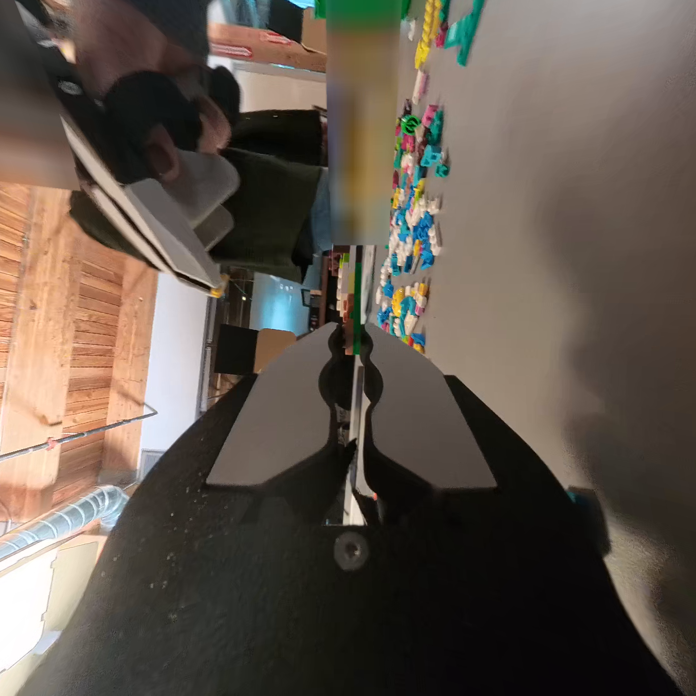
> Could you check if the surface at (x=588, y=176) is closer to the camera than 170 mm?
Yes.
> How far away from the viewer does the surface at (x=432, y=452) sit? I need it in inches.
I'd estimate 2.8 in.
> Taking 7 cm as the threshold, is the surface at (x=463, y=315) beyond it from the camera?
Yes.
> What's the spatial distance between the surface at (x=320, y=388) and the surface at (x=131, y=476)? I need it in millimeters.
Just about 4741 mm.
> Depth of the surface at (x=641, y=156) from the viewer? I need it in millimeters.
It's roughly 76 mm from the lens.
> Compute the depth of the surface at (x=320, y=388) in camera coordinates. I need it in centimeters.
It's roughly 9.0 cm from the lens.
